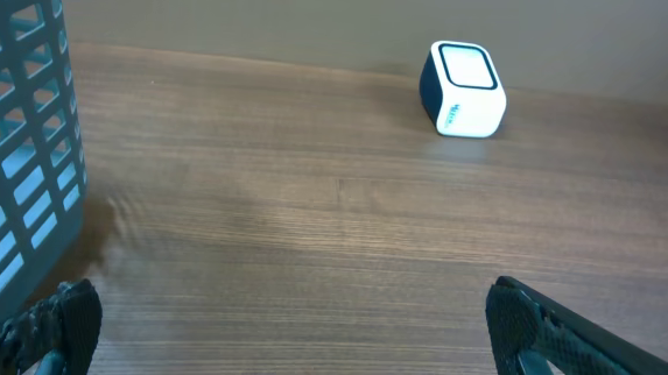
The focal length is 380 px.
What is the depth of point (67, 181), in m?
0.274
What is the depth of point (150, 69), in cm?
55.5
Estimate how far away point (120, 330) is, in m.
0.265
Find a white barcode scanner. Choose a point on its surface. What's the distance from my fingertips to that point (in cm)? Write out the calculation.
Where the fingertips would meet: at (292, 300), depth ≈ 9.5 cm
White barcode scanner: at (462, 93), depth ≈ 48.1 cm
Forward = object depth - fingertip depth = 48.1 - 9.5 = 38.6 cm
Right of the fingertips ≈ 21.2 cm
Down from the fingertips ≈ -12.7 cm
Straight-line distance = √(forward² + right² + down²) = √(38.6² + 21.2² + (-12.7)²) = 45.8 cm
